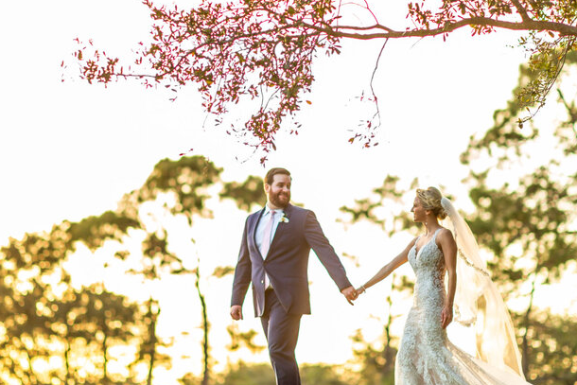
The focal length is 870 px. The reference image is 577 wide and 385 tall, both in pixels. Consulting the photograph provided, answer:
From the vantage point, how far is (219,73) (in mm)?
8093

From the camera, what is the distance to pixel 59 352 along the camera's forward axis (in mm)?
35873

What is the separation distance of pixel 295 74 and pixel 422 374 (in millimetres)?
3532

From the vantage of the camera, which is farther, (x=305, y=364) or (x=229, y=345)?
(x=305, y=364)

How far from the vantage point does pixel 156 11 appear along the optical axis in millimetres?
8218

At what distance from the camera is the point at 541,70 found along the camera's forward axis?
9.17 m

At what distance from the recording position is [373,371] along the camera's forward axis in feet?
132

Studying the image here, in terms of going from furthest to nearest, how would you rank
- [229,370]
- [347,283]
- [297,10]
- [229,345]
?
[229,370]
[229,345]
[347,283]
[297,10]

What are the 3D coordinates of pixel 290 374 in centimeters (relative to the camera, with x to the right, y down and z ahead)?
(3, 190, 914)

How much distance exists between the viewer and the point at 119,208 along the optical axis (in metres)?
33.1

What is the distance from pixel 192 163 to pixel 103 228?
14.7 ft

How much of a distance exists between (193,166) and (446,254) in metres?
23.7

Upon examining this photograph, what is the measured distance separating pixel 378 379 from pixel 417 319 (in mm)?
33138

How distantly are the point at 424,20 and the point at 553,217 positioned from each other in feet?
71.2

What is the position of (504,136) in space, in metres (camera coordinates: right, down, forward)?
(7.27, -1.88, 29.13)

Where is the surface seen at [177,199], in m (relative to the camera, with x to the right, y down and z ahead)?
(-4.15, 0.24, 32.48)

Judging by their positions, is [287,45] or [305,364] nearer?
[287,45]

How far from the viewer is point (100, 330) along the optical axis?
114 ft

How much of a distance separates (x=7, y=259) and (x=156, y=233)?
7.57 m

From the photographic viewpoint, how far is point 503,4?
8.32m

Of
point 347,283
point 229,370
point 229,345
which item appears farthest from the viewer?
point 229,370

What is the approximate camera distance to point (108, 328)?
114ft

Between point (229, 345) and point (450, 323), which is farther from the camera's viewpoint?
point (229, 345)
